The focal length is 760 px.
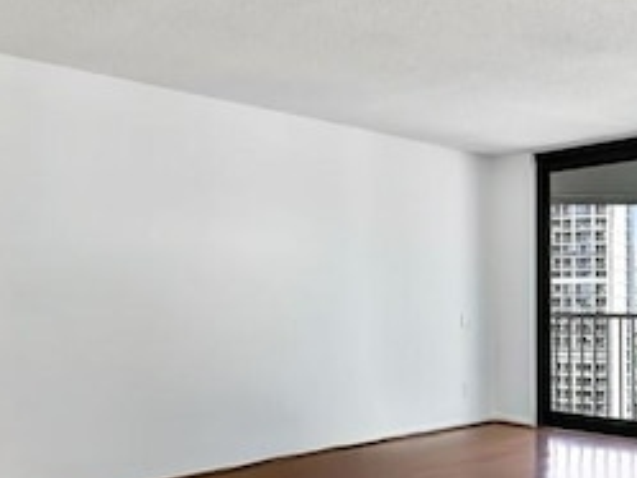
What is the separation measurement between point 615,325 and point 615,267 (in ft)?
1.68

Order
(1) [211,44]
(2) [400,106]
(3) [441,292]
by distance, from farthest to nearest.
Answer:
1. (3) [441,292]
2. (2) [400,106]
3. (1) [211,44]

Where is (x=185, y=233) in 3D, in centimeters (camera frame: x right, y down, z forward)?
(-79, -1, 481)

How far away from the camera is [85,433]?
4.33m

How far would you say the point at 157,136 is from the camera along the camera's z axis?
4.75 metres

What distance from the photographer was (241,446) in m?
4.96

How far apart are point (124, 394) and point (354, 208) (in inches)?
85.4

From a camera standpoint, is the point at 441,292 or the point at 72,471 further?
the point at 441,292

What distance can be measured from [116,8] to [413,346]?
3.53 meters

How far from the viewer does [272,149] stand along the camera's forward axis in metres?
5.27

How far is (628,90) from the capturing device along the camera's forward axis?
447 centimetres

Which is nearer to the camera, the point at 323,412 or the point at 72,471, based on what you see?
the point at 72,471

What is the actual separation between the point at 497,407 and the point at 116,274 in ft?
12.0

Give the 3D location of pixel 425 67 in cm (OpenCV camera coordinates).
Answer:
(60, -91, 419)

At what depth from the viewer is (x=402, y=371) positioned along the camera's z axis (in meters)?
5.94

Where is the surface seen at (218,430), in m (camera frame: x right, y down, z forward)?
(-0.62, 1.23, 4.86)

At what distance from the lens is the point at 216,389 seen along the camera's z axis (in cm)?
487

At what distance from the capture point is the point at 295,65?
4.23 metres

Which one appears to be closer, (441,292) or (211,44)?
(211,44)

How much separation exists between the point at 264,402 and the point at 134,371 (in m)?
0.96

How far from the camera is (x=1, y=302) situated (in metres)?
4.11

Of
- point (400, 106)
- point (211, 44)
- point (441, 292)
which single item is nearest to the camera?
point (211, 44)

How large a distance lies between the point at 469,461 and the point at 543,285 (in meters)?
1.96
